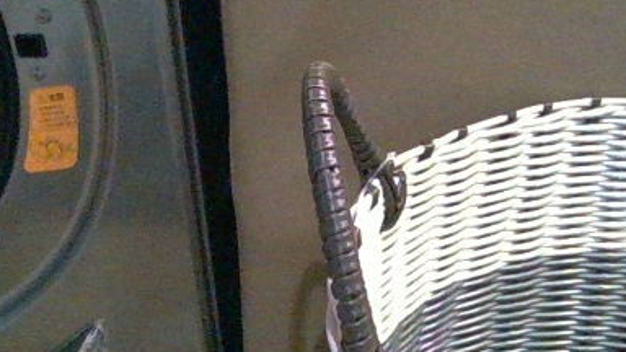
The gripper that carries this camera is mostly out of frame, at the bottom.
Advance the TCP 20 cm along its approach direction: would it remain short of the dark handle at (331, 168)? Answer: No.
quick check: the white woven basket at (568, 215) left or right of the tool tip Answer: For the white woven basket at (568, 215), it's right.
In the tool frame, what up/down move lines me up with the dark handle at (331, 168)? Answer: Shift 3.1 cm down.
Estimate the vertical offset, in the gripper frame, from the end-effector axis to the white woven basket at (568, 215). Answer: Move the gripper 17.3 cm down.
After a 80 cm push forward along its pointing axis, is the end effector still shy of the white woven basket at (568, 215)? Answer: No.
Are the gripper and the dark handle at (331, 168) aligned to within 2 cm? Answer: No.
